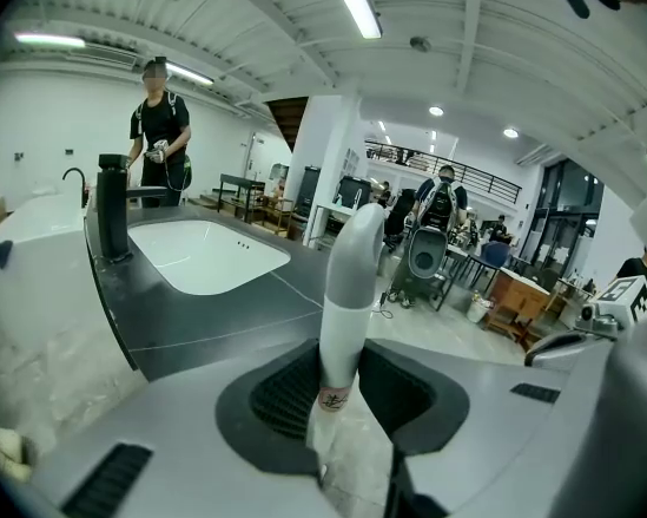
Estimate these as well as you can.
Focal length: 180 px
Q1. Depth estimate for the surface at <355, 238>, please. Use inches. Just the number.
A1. 3.1

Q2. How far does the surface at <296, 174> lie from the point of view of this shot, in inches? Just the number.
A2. 119.6

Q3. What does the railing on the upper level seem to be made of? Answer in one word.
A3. Metal

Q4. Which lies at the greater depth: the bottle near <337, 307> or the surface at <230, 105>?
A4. surface at <230, 105>

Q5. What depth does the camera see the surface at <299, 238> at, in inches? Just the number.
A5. 116.8

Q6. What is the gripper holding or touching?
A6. It is holding an upright white object with a rounded, slanted grey top.

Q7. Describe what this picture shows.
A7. A wide-angle view from a gripper in a large white workshop, with a dark counter and white sink basin on the left and several people and cluttered desks further back.

